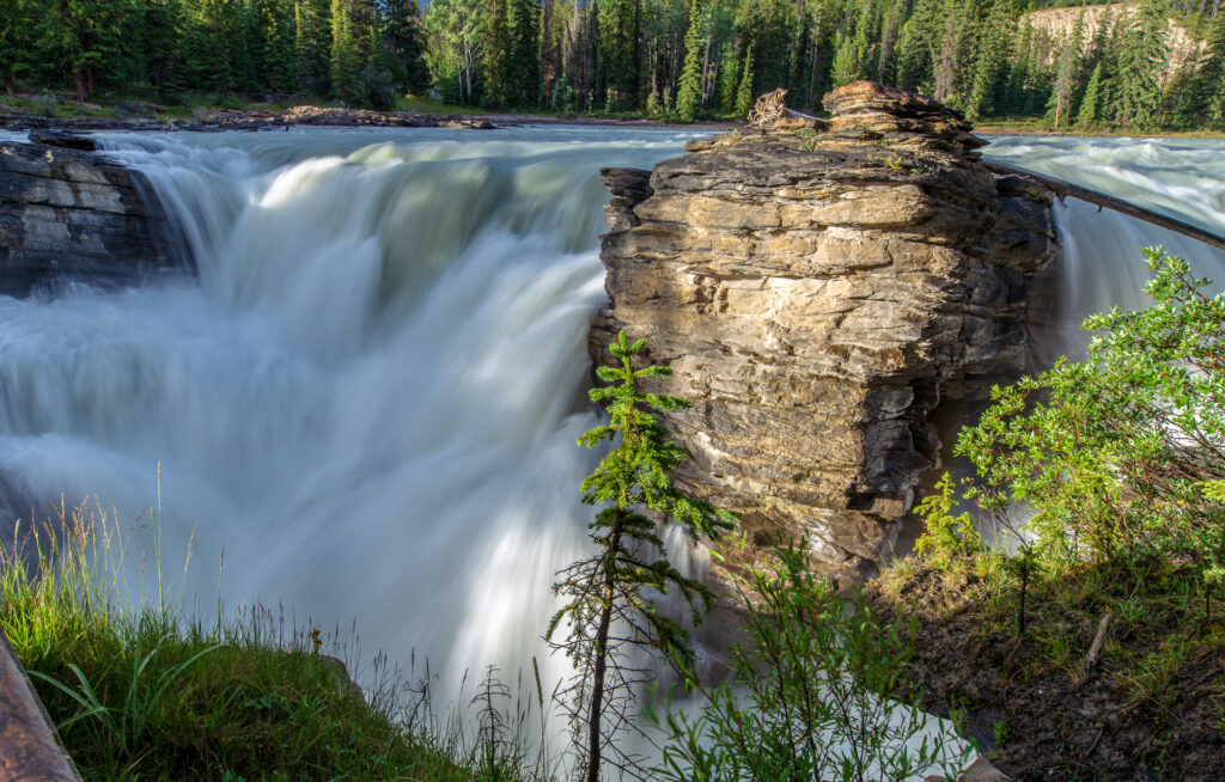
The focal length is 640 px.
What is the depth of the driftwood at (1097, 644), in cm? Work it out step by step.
Opposite edges: (1109, 613), (1088, 668)
Physical size ≈ 31.9 cm
Size in the image = √((1109 - 1088)² + (668 - 613)²) = 59 px
Depth = focal length · physical size / size in the image = 640 · 31.9 / 59 = 346.0 cm
